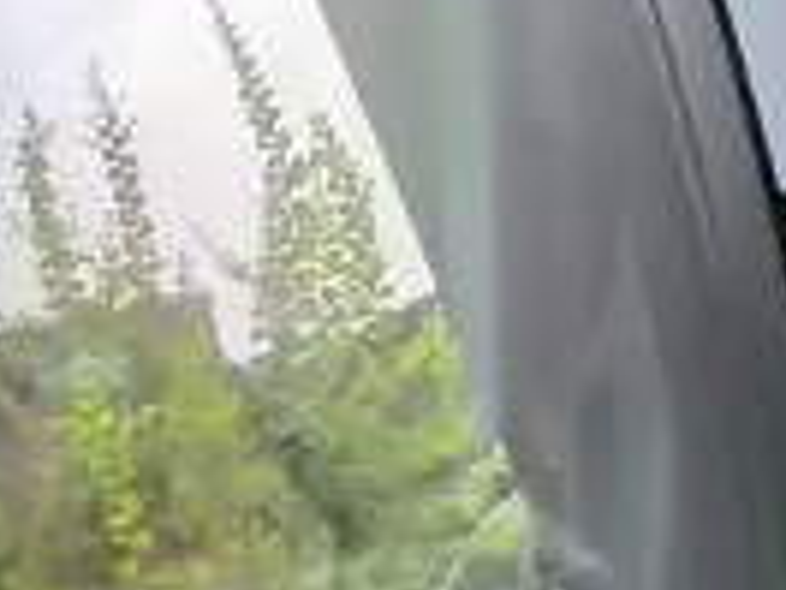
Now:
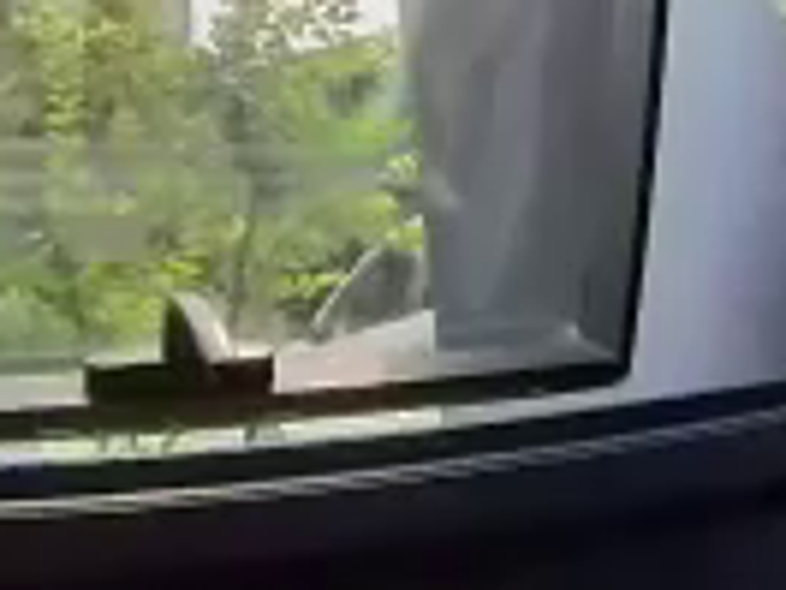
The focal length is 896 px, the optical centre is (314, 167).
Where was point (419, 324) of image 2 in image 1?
out of view
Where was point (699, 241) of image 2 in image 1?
out of view
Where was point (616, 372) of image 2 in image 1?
out of view
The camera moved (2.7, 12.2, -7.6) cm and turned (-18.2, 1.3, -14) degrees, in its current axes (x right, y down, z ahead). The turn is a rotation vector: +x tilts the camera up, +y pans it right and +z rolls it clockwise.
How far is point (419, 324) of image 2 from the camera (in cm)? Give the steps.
Match in image 1: out of view, so can't triangulate
Depth: about 65.1 cm
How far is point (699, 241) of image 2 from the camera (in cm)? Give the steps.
Match in image 1: out of view, so can't triangulate
Depth: about 63.1 cm
